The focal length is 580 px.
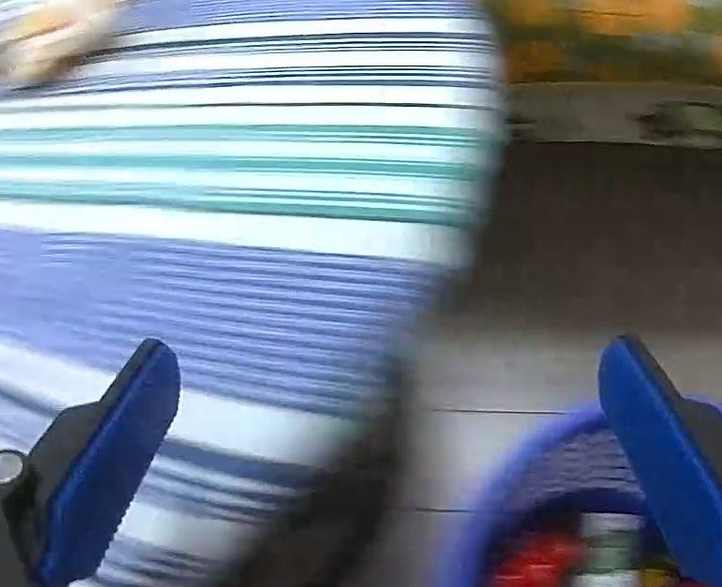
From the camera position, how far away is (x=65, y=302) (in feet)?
0.60

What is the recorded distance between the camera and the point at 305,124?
0.738 ft

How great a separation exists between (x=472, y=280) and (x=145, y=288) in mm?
572

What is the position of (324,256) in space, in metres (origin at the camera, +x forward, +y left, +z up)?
(0.184, 0.012, 0.012)

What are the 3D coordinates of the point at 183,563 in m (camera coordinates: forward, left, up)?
(0.134, 0.046, -0.072)

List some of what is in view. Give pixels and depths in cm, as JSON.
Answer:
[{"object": "striped cloth", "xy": [161, 177], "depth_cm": 21.7}, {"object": "grey floor", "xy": [713, 290], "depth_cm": 64.7}, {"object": "basket", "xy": [461, 551], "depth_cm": 31.8}]

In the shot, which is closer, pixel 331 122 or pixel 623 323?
pixel 331 122

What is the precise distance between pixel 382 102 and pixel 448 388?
18.22 inches

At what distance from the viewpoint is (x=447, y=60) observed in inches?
9.52

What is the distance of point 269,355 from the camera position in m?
0.17

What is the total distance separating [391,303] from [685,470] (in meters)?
0.11

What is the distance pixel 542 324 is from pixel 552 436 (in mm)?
334

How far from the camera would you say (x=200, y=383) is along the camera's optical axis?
16.2 centimetres

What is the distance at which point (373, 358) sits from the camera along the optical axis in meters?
0.17

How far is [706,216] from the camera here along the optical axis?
0.71 m

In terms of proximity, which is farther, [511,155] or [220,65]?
[511,155]

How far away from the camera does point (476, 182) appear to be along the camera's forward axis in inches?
8.06

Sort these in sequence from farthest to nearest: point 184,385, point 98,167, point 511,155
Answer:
point 511,155
point 98,167
point 184,385
